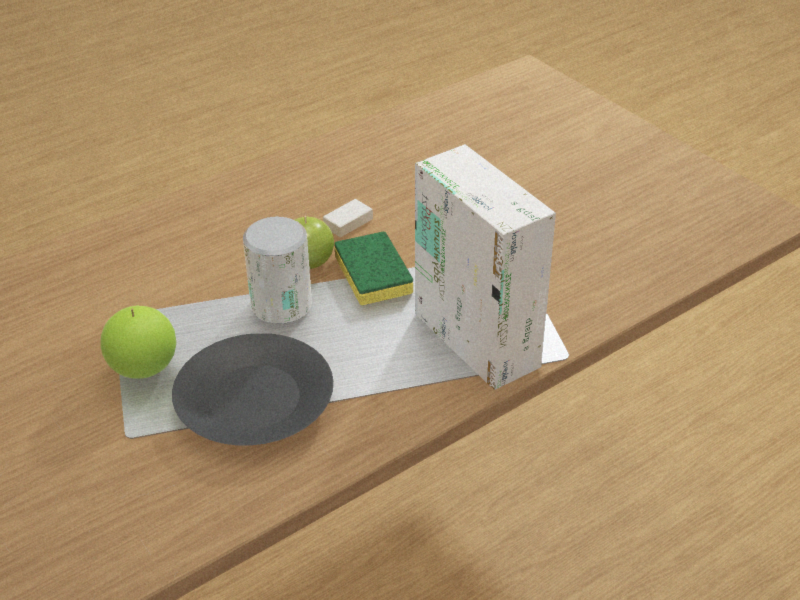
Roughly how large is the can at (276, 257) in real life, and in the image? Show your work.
Actual size ≈ 12.7 cm
Edge pixels: (273, 217), (281, 323)
Size in the image = √((281 - 273)² + (323 - 217)²) = 106 px
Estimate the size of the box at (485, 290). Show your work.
Actual size ≈ 24.7 cm
Edge pixels: (485, 160), (485, 381)
Size in the image = 381 - 160 = 221 px
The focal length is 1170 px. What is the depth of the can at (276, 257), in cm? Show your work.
Depth = focal length × actual size / size in the image = 1170 × 12.7 / 106 = 140.2 cm
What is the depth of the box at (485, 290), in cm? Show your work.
Depth = focal length × actual size / size in the image = 1170 × 24.7 / 221 = 130.8 cm
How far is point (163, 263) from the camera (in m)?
1.490
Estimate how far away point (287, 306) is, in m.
1.374
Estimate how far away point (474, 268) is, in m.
1.240
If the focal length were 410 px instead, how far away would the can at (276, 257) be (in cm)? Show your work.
Depth = focal length × actual size / size in the image = 410 × 12.7 / 106 = 49.1 cm
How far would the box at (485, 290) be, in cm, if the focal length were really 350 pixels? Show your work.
Depth = focal length × actual size / size in the image = 350 × 24.7 / 221 = 39.1 cm
